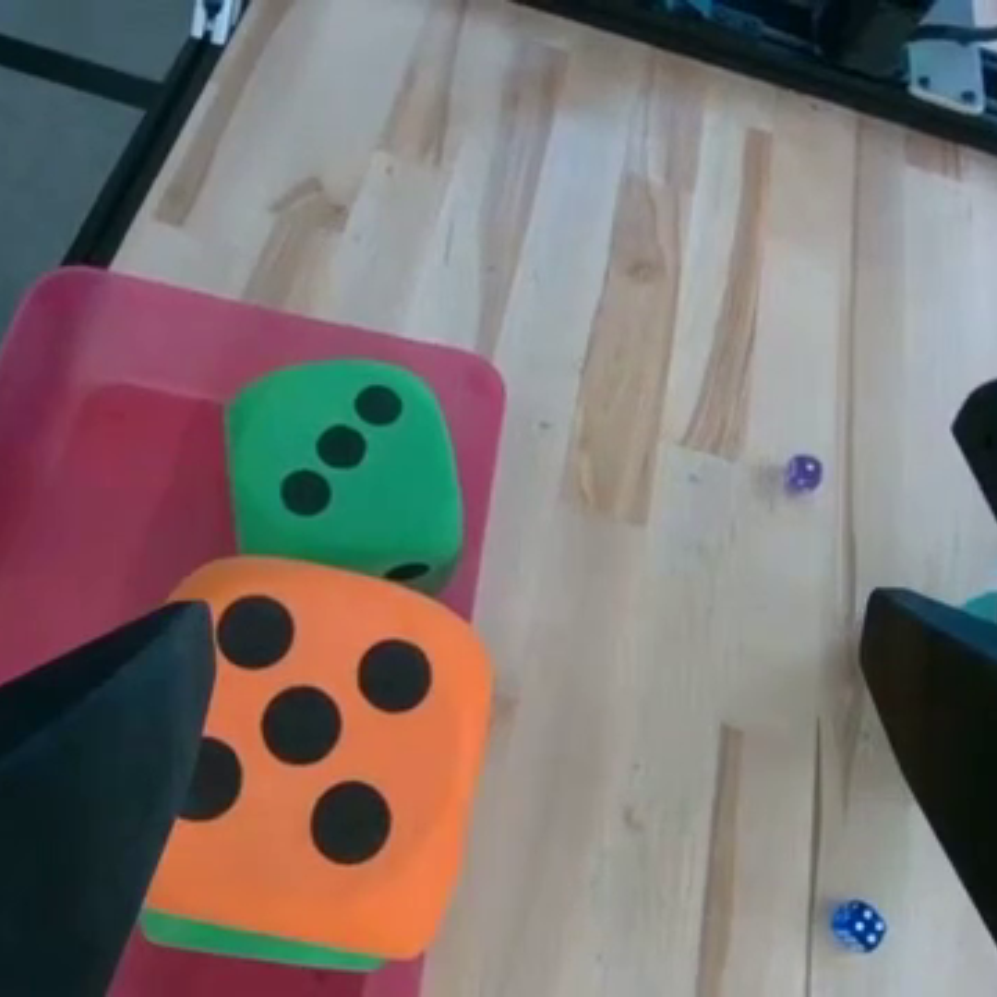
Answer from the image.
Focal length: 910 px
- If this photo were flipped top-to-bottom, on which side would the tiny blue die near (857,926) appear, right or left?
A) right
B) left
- A)
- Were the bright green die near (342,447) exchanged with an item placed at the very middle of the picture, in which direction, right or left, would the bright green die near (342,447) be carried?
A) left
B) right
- B)
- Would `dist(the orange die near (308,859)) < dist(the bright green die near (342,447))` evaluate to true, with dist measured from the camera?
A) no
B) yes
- B)
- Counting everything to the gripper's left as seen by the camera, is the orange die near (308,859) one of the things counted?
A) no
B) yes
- B)
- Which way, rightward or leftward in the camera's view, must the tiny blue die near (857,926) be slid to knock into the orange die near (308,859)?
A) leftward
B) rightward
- A)
